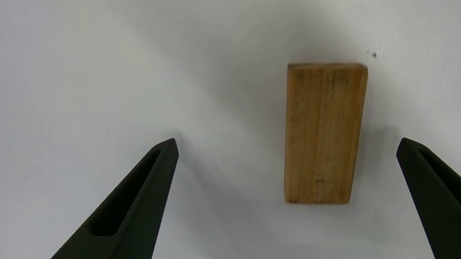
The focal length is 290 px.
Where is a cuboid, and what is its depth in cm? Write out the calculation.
Pixel: (323, 132)
Opposite edges: (285, 132), (359, 134)
Size in the image = sqrt((359 - 285)**2 + (134 - 132)**2) = 74 px
True size ~ 3.2 cm
Depth = focal length * true size / size in the image = 290 * 3.2 / 74 = 12.5 cm
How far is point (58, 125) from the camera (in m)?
0.143
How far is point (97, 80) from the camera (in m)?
0.135
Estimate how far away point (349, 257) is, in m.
0.174
